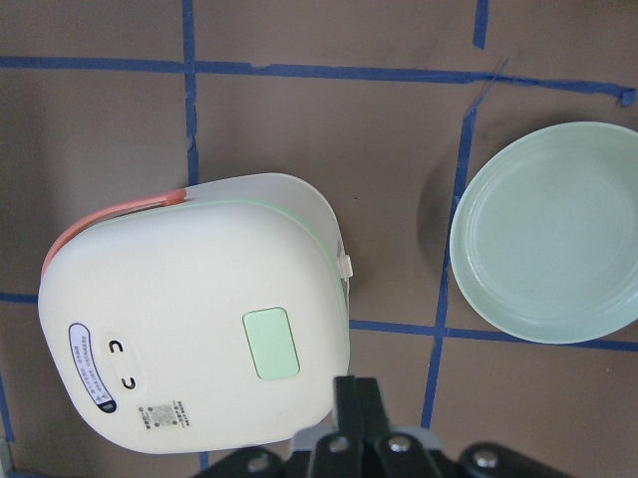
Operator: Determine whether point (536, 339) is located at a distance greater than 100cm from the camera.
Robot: no
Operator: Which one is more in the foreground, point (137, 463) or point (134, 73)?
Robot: point (134, 73)
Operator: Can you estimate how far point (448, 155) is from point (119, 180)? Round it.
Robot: 31cm
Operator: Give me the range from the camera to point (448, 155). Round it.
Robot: 41cm
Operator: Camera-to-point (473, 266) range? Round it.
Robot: 42cm
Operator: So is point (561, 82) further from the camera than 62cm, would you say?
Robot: no
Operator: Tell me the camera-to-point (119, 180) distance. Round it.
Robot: 44cm
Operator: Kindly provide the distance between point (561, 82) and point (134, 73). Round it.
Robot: 37cm
